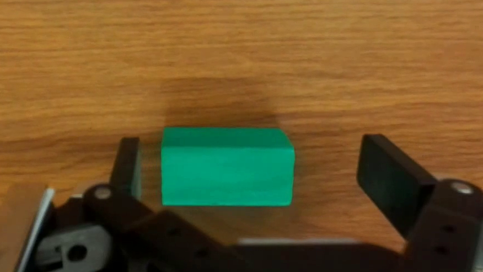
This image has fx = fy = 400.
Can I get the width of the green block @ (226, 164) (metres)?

It measures about 0.04 metres.

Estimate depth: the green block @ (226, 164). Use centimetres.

Around 19 centimetres.

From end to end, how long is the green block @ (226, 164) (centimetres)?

Around 6 centimetres, longest side.

